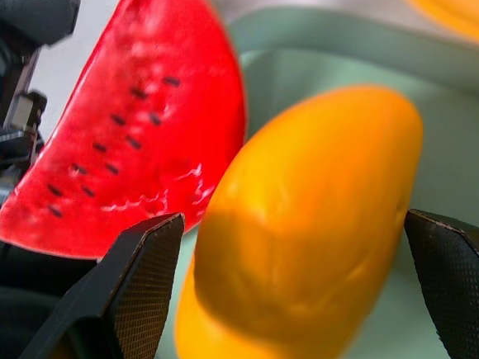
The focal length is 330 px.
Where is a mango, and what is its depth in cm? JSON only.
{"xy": [300, 232], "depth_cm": 7.5}
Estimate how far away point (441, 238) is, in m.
0.078
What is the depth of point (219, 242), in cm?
8.4
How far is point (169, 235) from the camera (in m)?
0.085
